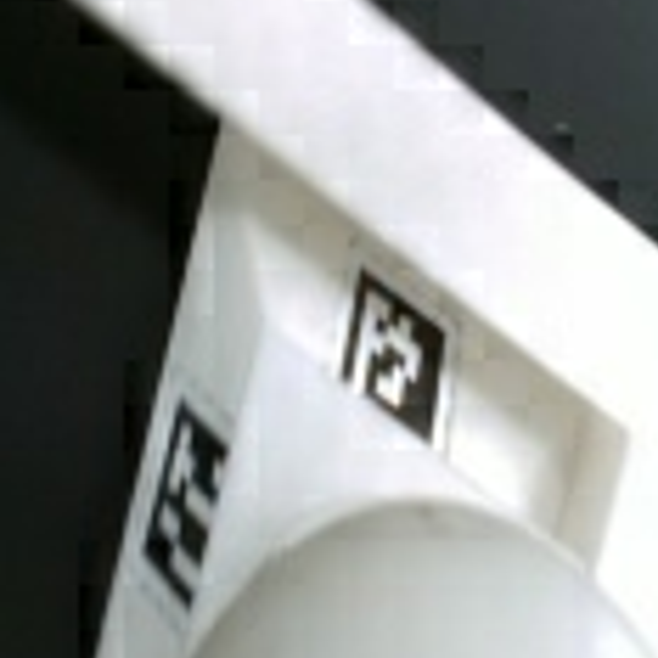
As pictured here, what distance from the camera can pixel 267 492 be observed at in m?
0.138

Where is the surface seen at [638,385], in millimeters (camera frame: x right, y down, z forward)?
(61, 6, 173)

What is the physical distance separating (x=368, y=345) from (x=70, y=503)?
0.067 metres

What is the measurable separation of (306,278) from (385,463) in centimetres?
4.9

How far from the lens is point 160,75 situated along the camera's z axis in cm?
19.0

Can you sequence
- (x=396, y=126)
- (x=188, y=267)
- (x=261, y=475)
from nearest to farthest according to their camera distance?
(x=261, y=475) → (x=396, y=126) → (x=188, y=267)

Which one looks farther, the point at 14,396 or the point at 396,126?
the point at 14,396

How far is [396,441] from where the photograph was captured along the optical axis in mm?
141

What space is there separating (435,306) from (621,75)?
0.167 feet

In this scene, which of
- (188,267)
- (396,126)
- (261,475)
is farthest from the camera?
(188,267)

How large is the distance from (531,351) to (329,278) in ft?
0.140

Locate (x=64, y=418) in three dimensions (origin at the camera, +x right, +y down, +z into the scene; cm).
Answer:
(-5.6, 1.1, 19.1)

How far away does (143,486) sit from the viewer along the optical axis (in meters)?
0.188

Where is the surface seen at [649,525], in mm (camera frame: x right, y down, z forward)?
(65, 22, 176)

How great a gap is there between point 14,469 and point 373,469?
90mm

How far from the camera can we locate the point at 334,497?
0.139 m

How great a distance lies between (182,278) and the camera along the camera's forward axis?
19.1 cm

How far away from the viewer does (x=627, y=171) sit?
19.7 centimetres

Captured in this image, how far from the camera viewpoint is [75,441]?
0.191 meters

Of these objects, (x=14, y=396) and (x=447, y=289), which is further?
(x=14, y=396)

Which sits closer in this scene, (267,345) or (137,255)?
(267,345)

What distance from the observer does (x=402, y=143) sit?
0.543 ft
